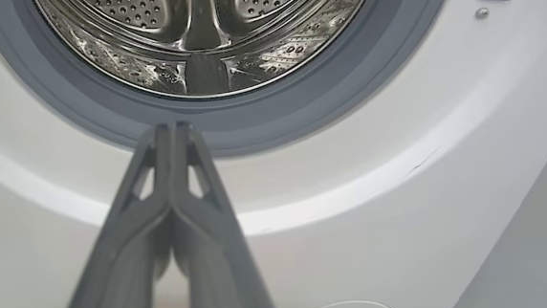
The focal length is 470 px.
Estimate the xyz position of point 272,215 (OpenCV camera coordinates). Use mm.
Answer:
(-3, 57, 459)

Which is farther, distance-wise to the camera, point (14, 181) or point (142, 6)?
point (142, 6)

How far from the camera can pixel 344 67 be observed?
395 mm

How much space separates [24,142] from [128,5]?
1.299 ft

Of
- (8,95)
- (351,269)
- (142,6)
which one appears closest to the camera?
(8,95)

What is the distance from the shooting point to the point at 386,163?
442mm

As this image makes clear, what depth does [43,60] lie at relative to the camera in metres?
0.331

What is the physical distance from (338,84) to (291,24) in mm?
381

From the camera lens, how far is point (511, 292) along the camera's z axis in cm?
78.0

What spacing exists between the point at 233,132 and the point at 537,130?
9.61 inches

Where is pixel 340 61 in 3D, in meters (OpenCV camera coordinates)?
(0.055, -0.077, 0.405)

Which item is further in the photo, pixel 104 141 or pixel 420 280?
pixel 420 280

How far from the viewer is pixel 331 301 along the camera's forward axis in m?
0.538

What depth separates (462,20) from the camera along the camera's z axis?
0.370 m

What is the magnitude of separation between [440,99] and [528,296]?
0.504m

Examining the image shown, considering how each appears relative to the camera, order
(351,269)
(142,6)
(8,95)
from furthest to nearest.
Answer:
1. (142,6)
2. (351,269)
3. (8,95)

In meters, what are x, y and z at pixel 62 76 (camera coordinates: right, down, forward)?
(-0.164, -0.060, 0.344)

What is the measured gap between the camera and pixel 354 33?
409mm

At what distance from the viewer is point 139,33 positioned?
0.728m

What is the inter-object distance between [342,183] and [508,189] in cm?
14.3

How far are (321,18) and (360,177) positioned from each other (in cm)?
34.5

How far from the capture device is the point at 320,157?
1.422 ft

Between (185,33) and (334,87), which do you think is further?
(185,33)
